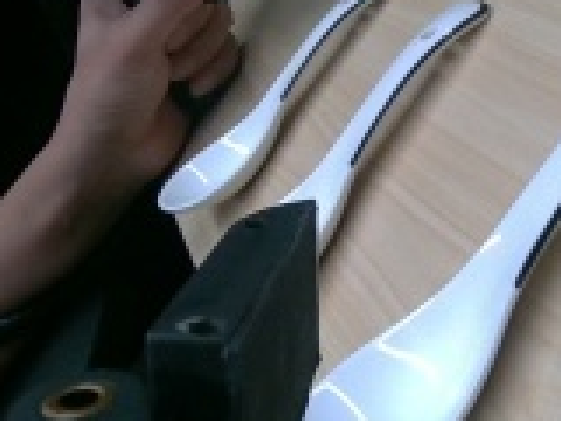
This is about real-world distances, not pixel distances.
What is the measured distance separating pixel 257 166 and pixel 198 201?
0.028 metres

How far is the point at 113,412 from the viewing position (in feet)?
0.224

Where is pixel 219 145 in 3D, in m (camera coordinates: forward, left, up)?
(0.340, 0.025, 0.028)

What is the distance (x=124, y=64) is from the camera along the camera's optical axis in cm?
37.4

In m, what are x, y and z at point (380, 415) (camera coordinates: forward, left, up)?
(0.167, -0.022, -0.045)

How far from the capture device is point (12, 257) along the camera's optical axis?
0.409m

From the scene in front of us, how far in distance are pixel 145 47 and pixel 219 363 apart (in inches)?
12.47

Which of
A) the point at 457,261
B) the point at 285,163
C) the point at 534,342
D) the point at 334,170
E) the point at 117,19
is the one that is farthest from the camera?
the point at 117,19

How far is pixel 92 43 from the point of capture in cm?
38.7

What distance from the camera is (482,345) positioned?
0.526 feet

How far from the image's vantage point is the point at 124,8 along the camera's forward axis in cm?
37.9

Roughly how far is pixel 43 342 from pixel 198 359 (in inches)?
14.42

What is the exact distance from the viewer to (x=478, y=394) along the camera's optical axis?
16.7 cm

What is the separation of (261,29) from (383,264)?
235 mm

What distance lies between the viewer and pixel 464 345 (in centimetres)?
16.3

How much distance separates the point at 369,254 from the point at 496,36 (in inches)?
3.09

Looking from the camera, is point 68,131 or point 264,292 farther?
point 68,131

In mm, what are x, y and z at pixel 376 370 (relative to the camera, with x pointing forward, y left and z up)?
(176, -22, -37)

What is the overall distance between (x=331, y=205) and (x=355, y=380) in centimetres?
7.9

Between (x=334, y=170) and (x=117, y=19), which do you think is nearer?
(x=334, y=170)

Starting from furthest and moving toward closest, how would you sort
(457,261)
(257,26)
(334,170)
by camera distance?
(257,26) → (334,170) → (457,261)

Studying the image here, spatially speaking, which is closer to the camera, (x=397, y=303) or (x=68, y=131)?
(x=397, y=303)

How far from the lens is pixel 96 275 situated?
0.421 metres
